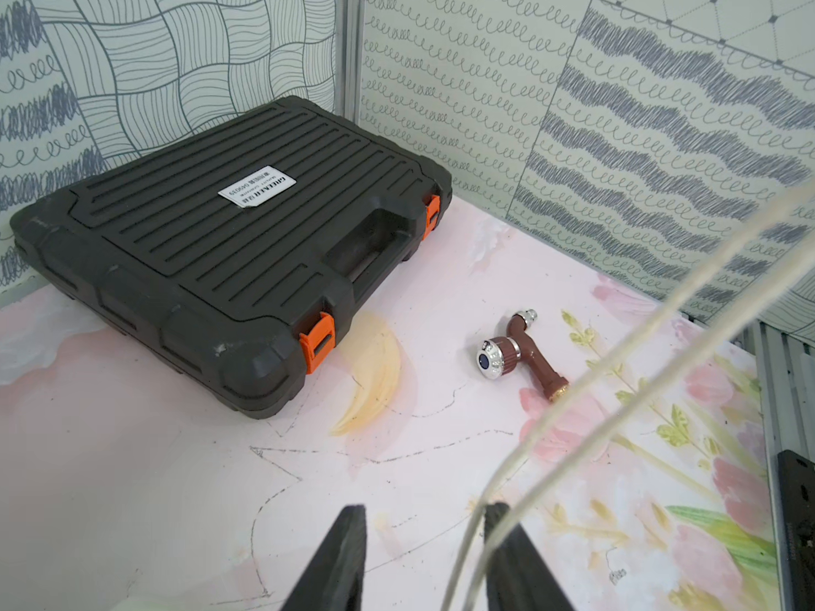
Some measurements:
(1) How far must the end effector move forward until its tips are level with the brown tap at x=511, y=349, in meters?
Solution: 0.261 m
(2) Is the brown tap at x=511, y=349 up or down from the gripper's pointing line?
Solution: down
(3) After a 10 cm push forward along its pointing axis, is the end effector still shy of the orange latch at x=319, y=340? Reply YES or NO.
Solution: YES
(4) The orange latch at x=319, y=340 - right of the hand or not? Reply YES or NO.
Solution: NO
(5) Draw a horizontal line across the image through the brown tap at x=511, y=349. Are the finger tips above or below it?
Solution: below
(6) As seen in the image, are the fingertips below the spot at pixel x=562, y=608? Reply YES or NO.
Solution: NO
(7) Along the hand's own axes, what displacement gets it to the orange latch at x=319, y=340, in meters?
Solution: left by 0.091 m, down by 0.075 m, forward by 0.215 m
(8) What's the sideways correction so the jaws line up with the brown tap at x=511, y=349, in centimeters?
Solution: right by 8.8 cm
